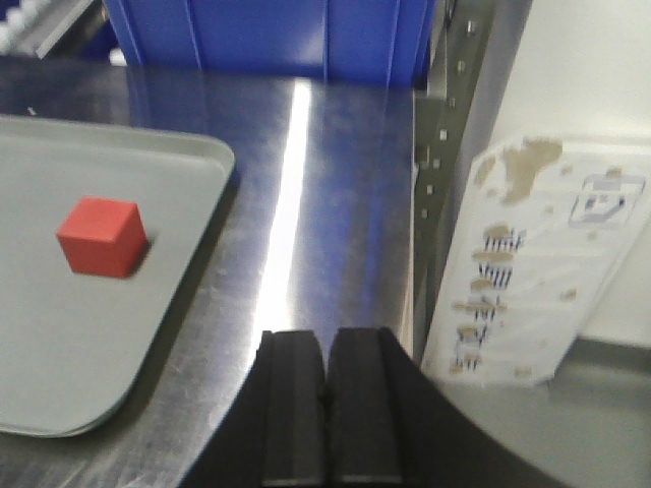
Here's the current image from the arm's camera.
measured depth of the perforated upright post at (447, 151) (inches):
28.4
closest to lens, pixel (564, 31) or the tray at (184, 163):
tray at (184, 163)
deeper of the red block at (99, 235) and the stained paper sheet at (530, 264):
stained paper sheet
pixel (555, 462) depth beyond pixel (488, 244) (inches):
7.2
which nearer pixel (251, 442) vs pixel (227, 161):
pixel (251, 442)
pixel (554, 410)/pixel (519, 201) closer to camera:
pixel (519, 201)
